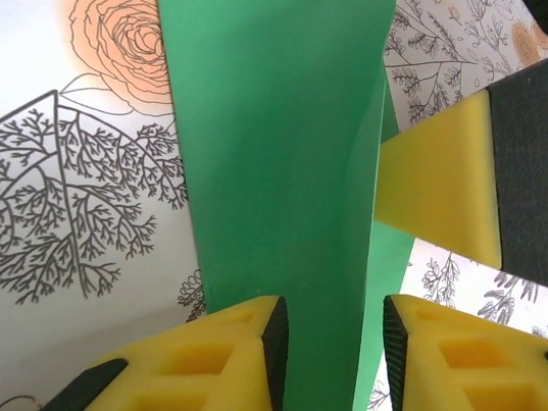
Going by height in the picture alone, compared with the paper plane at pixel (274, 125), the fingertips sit lower.
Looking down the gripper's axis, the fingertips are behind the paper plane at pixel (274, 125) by 52 mm.
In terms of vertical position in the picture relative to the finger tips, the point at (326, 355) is further down.
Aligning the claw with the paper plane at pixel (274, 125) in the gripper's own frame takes 19 mm to the left and 28 mm up.
